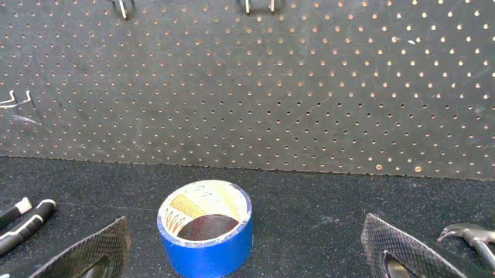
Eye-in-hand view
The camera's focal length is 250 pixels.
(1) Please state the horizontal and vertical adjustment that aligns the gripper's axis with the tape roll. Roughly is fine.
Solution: 51 millimetres left; 150 millimetres down
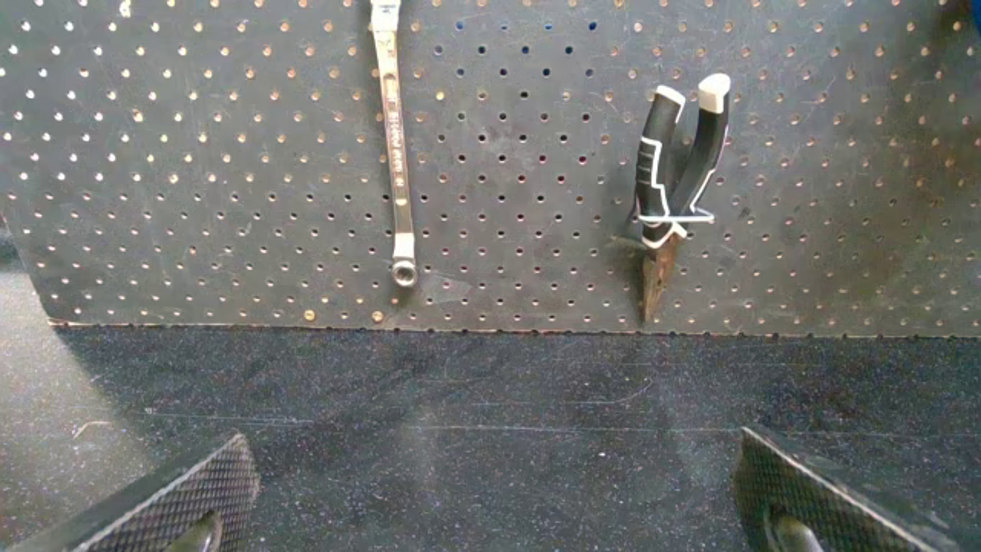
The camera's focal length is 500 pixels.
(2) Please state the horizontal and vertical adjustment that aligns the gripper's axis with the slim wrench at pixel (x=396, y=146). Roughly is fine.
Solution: 68 millimetres left; 9 millimetres up
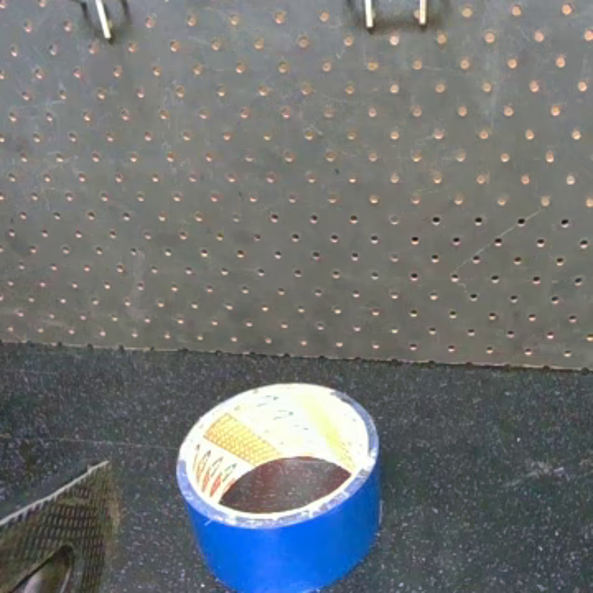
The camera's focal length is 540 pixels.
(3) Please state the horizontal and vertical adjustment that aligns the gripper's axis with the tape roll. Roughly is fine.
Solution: 51 millimetres left; 150 millimetres down
